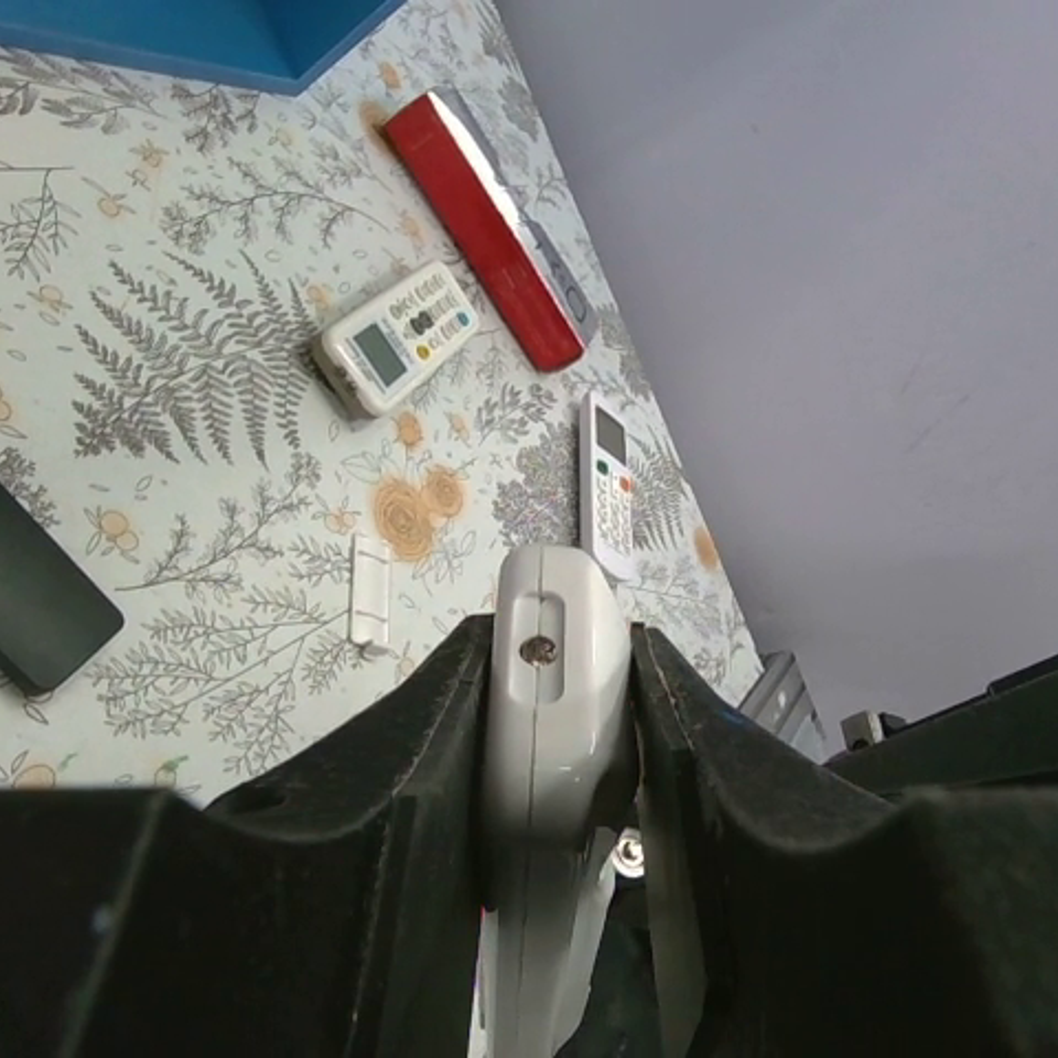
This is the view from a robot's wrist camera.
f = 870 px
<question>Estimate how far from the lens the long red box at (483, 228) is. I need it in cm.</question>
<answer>54.9 centimeters</answer>
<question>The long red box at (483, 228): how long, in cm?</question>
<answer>18.6 centimeters</answer>
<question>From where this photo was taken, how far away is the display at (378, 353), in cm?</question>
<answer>43.2 centimeters</answer>
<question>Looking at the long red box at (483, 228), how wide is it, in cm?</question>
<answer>4.9 centimeters</answer>
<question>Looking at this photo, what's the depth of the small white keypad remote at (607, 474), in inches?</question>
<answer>23.5 inches</answer>
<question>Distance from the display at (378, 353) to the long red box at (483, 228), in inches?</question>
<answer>6.4 inches</answer>
